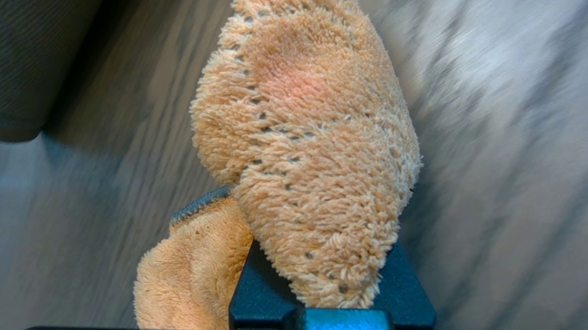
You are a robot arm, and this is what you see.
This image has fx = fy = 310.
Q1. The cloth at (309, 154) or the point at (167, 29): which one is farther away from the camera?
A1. The point at (167, 29) is the more distant one.

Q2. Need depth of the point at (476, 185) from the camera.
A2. The point at (476, 185) sits about 8.8 centimeters away.

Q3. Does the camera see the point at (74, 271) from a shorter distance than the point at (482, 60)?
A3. no

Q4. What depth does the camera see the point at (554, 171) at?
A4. Roughly 7.8 centimeters.

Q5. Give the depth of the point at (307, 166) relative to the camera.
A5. Maybe 7.1 centimeters.

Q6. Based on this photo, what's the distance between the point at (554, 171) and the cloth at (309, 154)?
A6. About 6.2 centimeters, straight-line.

